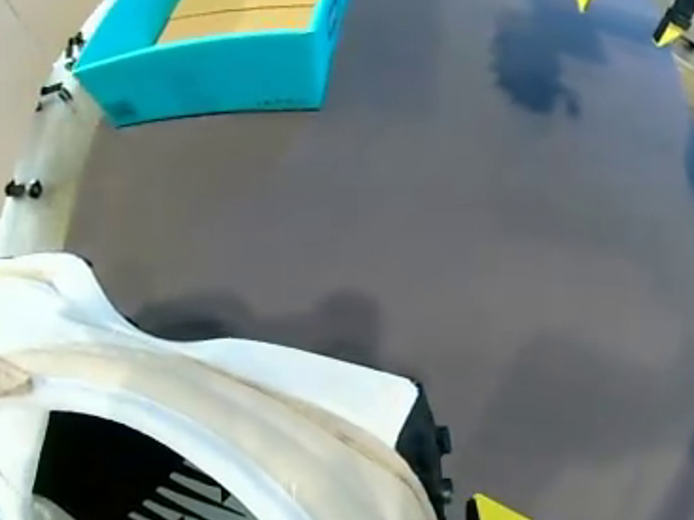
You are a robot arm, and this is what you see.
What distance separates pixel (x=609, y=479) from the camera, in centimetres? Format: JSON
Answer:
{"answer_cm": 36.0}
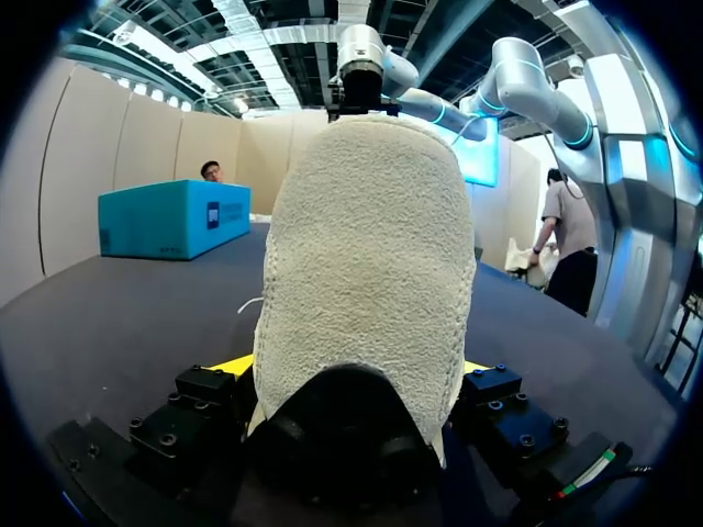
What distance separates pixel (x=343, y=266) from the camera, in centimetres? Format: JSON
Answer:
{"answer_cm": 6.3}
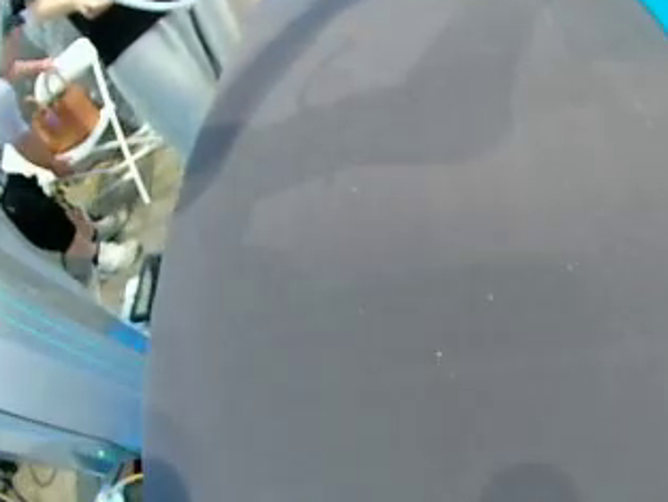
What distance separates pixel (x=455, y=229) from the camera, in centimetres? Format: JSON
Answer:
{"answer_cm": 37.3}
